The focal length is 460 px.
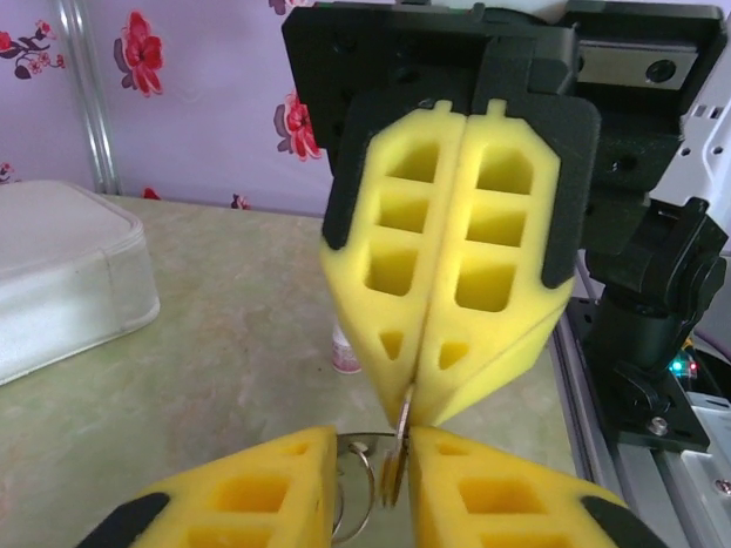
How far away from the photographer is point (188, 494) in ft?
0.212

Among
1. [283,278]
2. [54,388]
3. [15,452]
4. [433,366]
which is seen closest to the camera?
[433,366]

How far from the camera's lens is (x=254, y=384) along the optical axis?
1.224 ft

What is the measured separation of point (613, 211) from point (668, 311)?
0.259 metres

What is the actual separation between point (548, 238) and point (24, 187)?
576mm

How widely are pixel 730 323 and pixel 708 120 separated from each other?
11.08 inches

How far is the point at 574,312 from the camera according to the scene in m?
0.471

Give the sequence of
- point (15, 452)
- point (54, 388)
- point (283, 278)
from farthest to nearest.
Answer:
point (283, 278), point (54, 388), point (15, 452)

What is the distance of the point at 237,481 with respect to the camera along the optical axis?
2.83 inches

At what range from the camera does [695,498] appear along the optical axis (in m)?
0.292

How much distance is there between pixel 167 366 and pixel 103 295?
83 millimetres

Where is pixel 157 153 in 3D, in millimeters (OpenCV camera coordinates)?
(-356, -207, 787)

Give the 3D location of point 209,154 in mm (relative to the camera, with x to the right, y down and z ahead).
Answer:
(-261, -200, 769)

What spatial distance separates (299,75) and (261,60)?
2.086 ft

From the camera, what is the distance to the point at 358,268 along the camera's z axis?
0.305 feet

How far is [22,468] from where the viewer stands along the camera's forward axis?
0.293 m

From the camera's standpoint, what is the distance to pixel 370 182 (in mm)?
97

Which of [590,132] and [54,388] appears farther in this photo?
[54,388]

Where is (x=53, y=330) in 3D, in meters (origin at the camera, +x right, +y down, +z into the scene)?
(-0.253, 0.046, 0.371)

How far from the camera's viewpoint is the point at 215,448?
1.030ft

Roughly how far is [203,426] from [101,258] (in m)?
0.168

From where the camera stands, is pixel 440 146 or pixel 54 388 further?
pixel 54 388

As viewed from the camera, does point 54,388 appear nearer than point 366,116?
No
